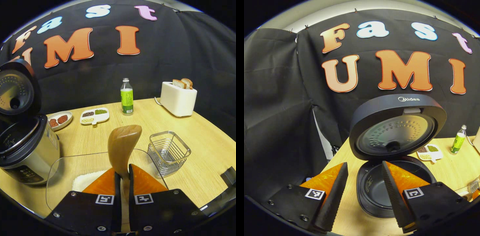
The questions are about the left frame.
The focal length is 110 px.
the spot at pixel 173,62 observed depth - 25 inches
proximity winner the spot at pixel 81,134 vs the spot at pixel 130,100 - the spot at pixel 81,134
the spot at pixel 178,121/the spot at pixel 208,111 farther from lens - the spot at pixel 208,111
depth at the spot at pixel 37,105 - 10 inches
